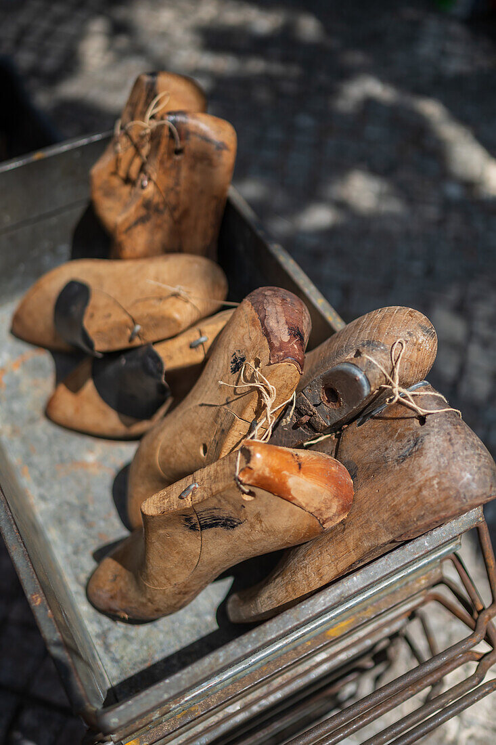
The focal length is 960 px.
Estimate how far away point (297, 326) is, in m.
0.782
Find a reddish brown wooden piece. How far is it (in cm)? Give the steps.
Location: (217, 527)
Edge pixels: (88, 596), (340, 464)
Size in the image = sqrt((340 - 88)^2 + (596 - 464)^2) = 284 px
Physical size: about 22.0 cm
Distance = focal length * physical size / size in the image = 960 * 22.0 / 284 = 74.4 cm
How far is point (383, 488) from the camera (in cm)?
74.0
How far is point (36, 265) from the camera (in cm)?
111.2
